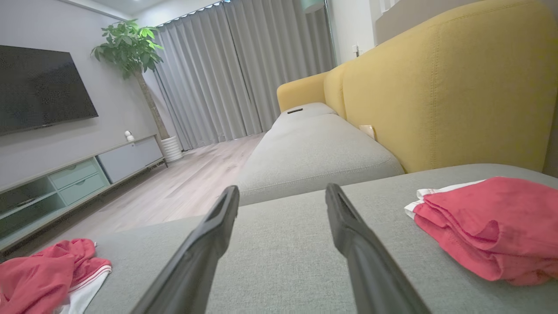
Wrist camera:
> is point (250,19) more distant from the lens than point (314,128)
Yes
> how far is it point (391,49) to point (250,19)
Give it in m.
3.45 m
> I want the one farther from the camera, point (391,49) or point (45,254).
Point (391,49)
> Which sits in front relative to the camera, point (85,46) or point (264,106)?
Point (85,46)
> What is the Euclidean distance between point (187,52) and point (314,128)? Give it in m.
3.50 m
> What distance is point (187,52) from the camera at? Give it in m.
3.56 m
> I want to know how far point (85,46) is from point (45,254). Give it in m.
3.33 m
